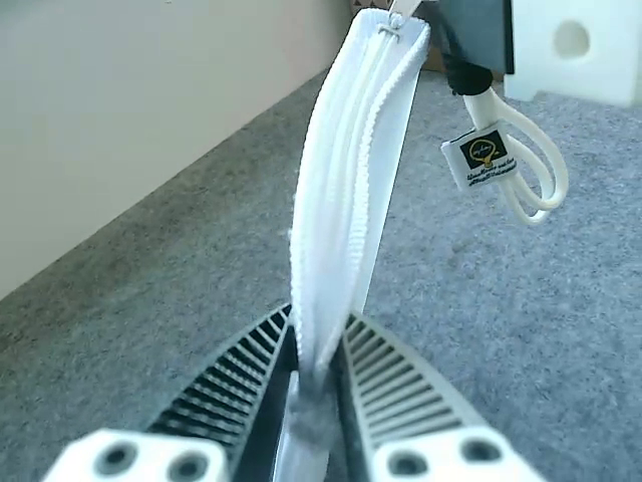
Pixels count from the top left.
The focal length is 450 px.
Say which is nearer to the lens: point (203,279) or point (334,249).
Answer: Point (334,249) is in front.
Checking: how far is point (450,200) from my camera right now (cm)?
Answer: Close to 48.7 cm.
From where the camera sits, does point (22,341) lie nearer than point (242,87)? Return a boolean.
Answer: true
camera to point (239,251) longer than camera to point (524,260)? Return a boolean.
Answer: true
